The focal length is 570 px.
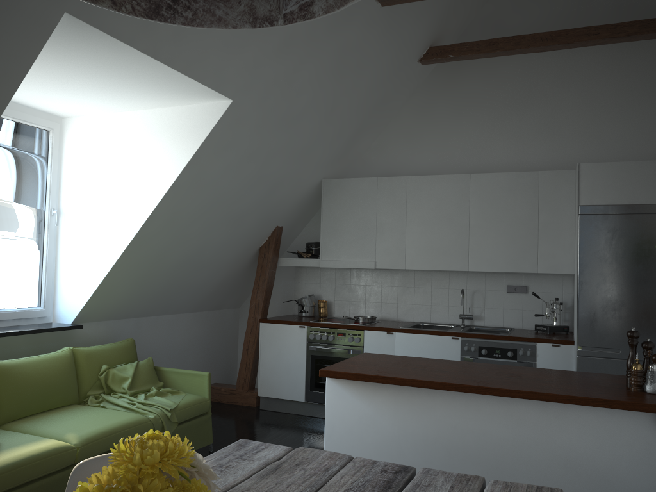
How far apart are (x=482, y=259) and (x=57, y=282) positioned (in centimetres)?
362

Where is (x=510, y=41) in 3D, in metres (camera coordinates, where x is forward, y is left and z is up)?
(5.21, -1.68, 1.87)

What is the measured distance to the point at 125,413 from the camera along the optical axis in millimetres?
3745

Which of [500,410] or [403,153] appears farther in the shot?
[403,153]

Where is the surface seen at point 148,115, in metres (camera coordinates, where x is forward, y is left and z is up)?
(4.22, 1.34, 0.97)

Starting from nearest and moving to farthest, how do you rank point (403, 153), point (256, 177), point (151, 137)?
point (151, 137) → point (256, 177) → point (403, 153)

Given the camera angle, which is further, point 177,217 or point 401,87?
point 401,87

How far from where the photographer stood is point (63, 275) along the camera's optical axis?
14.7 ft

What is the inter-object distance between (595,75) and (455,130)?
4.46 feet

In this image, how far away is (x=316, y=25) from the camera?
13.2 feet

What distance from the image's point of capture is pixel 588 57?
5.36 m

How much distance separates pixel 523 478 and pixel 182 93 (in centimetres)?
306

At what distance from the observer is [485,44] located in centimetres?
530

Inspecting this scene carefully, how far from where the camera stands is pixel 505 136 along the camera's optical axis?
18.4 feet

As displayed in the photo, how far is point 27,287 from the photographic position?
24155 mm

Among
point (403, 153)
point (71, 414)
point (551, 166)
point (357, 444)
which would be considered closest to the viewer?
point (357, 444)

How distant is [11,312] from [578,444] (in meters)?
3.81

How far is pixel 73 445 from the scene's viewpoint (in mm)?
3183

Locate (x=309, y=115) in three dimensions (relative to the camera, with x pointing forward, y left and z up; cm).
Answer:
(480, 16, 110)

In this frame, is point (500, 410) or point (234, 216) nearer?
point (500, 410)

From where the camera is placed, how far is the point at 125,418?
144 inches

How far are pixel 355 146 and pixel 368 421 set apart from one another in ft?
11.7

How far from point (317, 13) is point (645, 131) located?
4947mm
